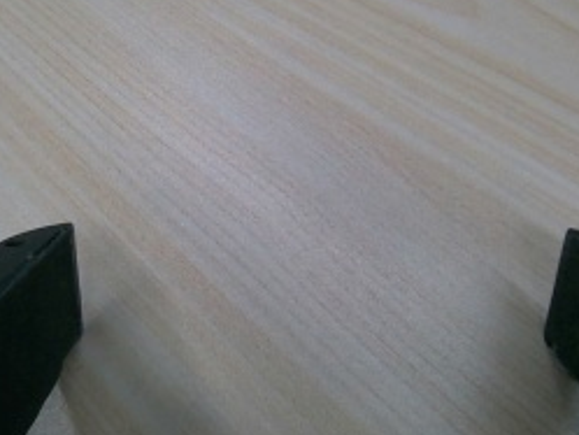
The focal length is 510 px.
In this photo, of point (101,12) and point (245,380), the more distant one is point (101,12).
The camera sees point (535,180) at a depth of 11.7 centimeters.
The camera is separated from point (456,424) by 9.3 centimeters.
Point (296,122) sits 12.1 centimeters from the camera.
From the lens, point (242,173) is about 11.4 centimeters away.
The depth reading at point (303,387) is 9.4 centimeters.
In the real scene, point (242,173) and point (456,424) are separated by 6.6 centimeters, point to point.
